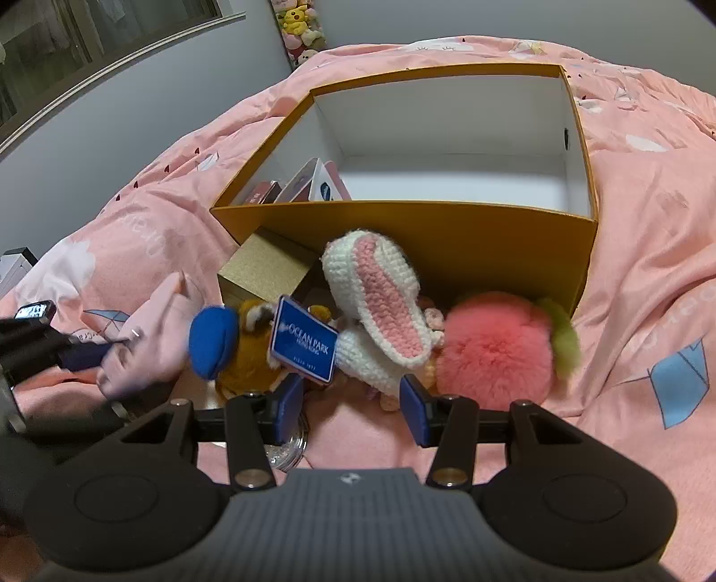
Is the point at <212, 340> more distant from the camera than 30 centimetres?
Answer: no
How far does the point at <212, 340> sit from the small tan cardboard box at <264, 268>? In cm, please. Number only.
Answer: 8.4
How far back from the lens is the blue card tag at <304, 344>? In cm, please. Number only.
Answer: 19.0
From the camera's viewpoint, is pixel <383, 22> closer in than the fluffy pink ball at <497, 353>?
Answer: no
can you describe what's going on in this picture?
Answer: a black gripper is reaching toward a group of soft toys on patterned bedding. behind the toys there's a big open box with a white inside, with a few small items in it. a window and some more plush toys can be seen in the background.
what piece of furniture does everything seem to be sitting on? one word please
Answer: bed
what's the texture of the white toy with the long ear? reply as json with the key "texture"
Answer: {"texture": "knitted"}
